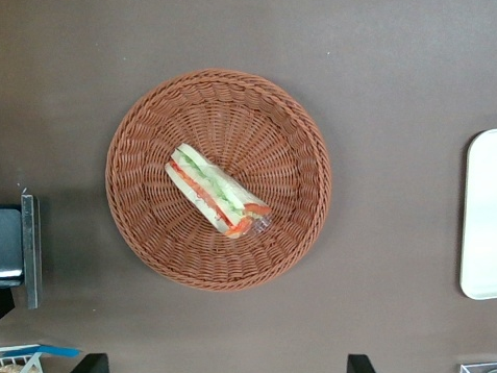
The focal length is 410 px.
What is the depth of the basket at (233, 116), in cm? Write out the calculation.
Real size: about 29.0 cm
Opposite edges: (106, 180), (330, 180)
Size in the image = 330 - 106 = 224 px
Distance from the camera = focal length * real size / size in the image = 410 * 29.0 / 224 = 53.1 cm
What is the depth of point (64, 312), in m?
0.64
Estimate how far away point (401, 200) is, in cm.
59.8
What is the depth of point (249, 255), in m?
0.59
